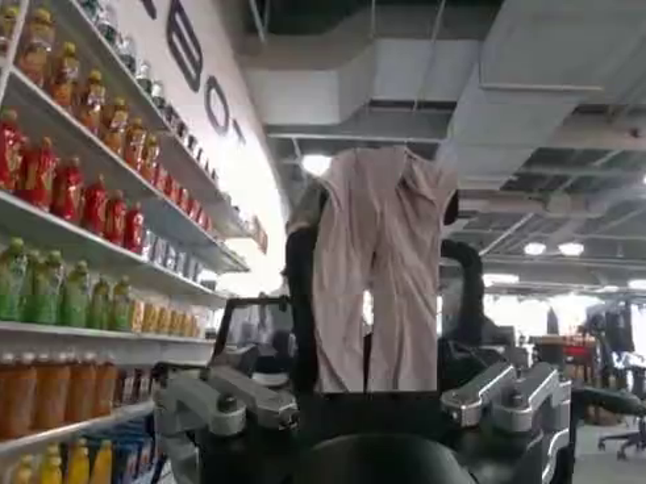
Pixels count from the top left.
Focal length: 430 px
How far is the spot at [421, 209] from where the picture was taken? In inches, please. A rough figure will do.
around 27 in
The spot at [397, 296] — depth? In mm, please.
around 652 mm
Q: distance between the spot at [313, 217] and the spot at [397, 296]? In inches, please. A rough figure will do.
around 7 in
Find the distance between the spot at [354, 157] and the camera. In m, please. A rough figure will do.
around 0.71 m
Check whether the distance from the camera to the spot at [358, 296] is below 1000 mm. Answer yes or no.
yes
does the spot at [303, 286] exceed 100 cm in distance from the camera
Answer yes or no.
no
